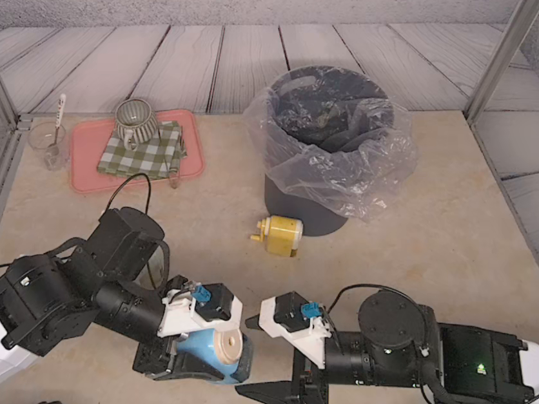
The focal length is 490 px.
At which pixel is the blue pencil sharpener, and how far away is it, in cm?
(222, 348), 55.6 cm
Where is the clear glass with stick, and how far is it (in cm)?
(49, 136), 112.6 cm
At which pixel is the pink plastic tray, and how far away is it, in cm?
(89, 137), 118.8 cm
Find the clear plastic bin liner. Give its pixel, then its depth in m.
(331, 131), 0.991 m
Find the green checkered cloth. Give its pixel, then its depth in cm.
(162, 156), 112.7 cm
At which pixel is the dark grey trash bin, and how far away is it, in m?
(327, 127), 0.974 m
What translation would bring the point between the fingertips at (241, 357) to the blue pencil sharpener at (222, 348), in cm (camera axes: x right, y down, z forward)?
-2.3, -2.7, -3.9
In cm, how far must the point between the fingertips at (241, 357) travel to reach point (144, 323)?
14.3
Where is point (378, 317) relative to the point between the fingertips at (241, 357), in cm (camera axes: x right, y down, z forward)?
12.9, -8.9, -11.7
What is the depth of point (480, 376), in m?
0.475
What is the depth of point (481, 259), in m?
0.976
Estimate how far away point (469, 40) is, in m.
1.113
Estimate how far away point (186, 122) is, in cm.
122.2
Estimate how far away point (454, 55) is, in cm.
114.4
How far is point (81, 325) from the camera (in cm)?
47.3
